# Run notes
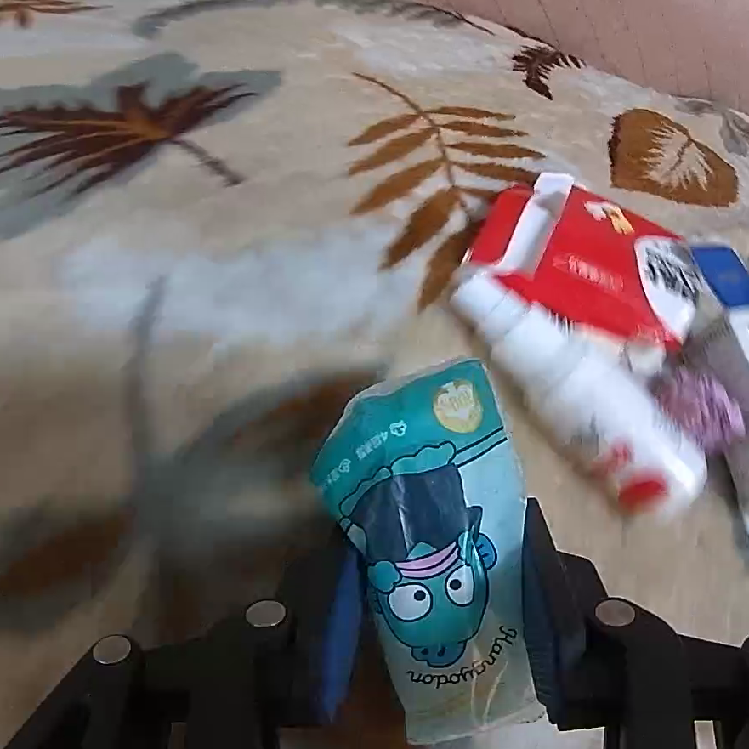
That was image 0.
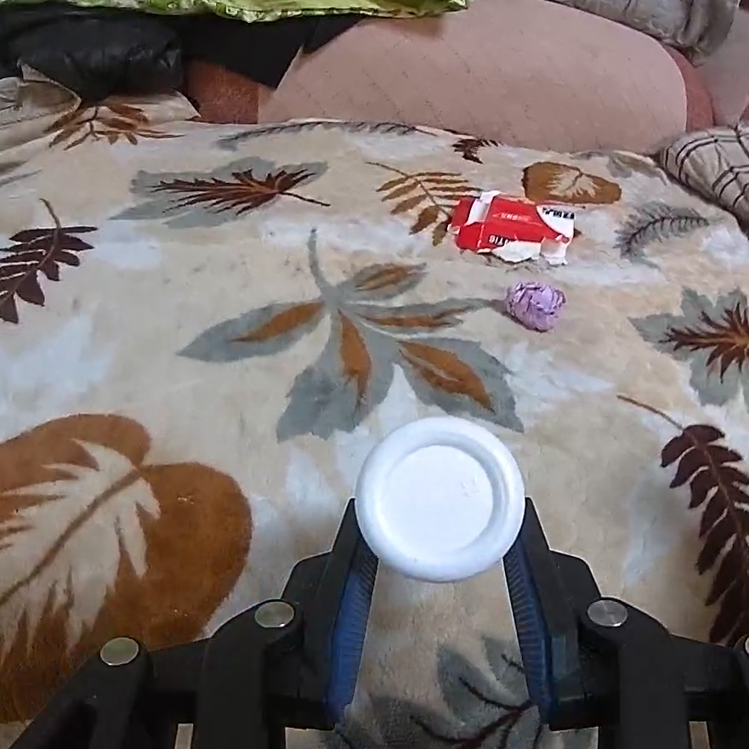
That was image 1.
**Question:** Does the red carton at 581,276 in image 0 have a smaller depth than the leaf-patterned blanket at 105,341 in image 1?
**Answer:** yes

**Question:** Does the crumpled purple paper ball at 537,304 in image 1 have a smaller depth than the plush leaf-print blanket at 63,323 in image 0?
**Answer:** no

